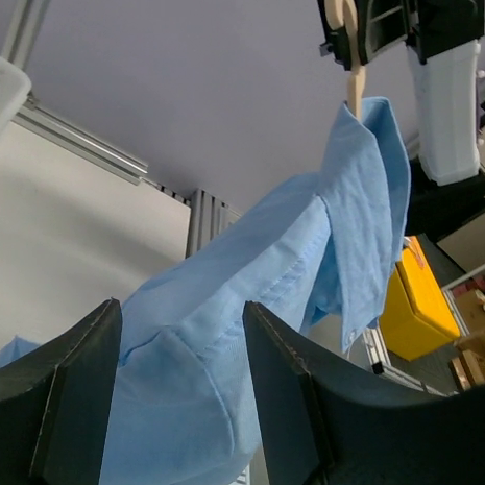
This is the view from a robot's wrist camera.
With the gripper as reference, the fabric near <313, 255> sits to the right.
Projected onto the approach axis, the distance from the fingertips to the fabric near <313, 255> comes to 6.3 cm.
